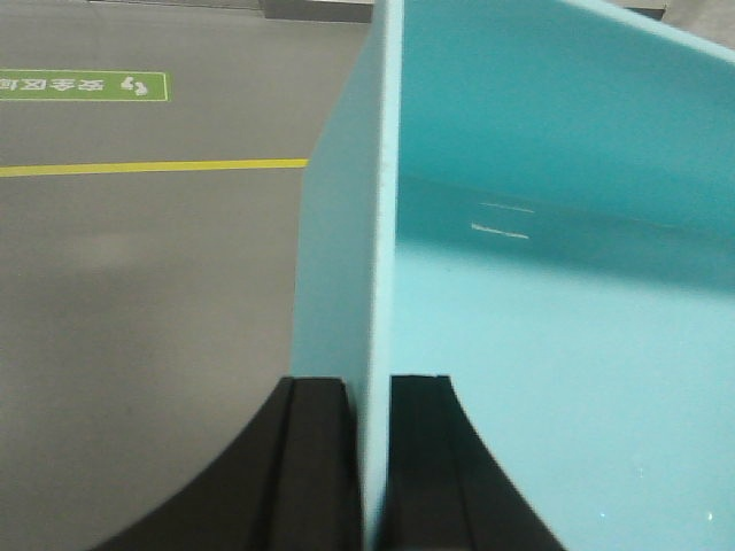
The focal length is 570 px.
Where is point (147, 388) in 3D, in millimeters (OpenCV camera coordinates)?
(-521, 354, 1445)

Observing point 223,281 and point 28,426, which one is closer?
point 28,426

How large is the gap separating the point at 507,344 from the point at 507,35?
119 millimetres

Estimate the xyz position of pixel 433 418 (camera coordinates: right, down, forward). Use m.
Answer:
(0.014, 0.029, 0.098)

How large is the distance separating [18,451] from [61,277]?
46.1 centimetres

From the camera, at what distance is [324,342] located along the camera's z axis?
0.163 metres

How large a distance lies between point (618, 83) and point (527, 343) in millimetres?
104

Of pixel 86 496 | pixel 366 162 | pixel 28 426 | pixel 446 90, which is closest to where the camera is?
pixel 366 162

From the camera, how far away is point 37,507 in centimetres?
99.6

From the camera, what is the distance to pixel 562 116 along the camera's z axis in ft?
0.691

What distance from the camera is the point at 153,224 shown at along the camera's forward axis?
175.2 cm

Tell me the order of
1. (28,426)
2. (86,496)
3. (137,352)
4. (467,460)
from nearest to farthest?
(467,460), (86,496), (28,426), (137,352)

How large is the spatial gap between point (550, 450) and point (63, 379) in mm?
1397

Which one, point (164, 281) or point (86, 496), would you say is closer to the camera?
point (86, 496)

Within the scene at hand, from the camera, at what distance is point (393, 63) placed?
13.1 centimetres

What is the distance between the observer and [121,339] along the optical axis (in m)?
1.478

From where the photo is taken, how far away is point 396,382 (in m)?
0.107

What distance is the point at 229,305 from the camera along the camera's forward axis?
1607 millimetres

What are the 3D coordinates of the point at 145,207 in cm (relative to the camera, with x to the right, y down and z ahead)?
(-68.0, -13.8, 186.1)

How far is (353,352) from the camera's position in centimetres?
12.4

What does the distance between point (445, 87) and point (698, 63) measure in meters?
0.078

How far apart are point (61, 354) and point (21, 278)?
24.5 centimetres

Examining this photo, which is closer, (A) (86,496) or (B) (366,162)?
(B) (366,162)
